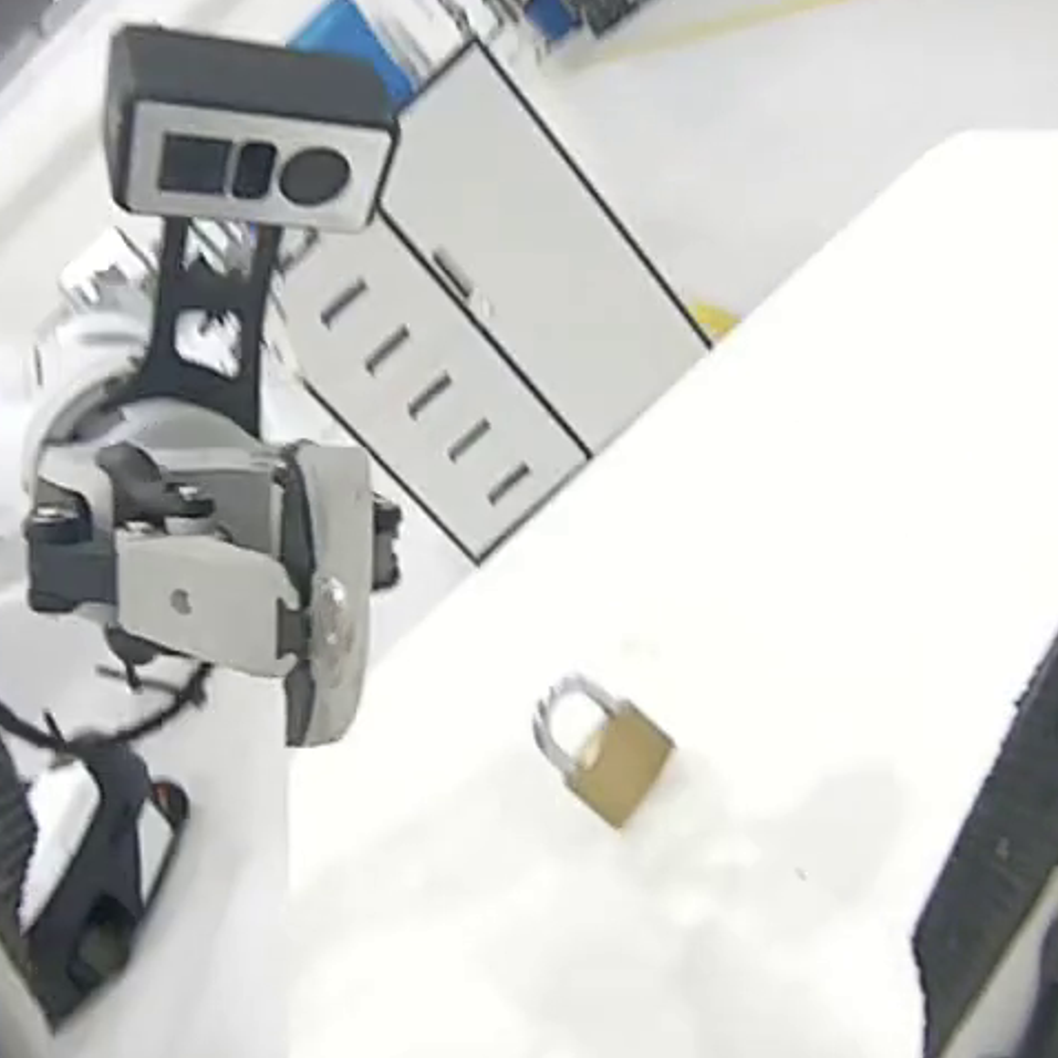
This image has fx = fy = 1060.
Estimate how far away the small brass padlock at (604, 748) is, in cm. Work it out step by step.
Real size ≈ 6.0 cm
Opposite edges: (546, 690), (650, 793)
Apparent size = √((650 − 546)² + (793 − 690)²) = 146 px
Depth = focal length × real size ÷ apparent size = 1060 × 6.0 ÷ 146 = 43.6 cm
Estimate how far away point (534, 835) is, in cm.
47.4
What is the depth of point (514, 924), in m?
0.442
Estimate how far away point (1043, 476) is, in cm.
39.4
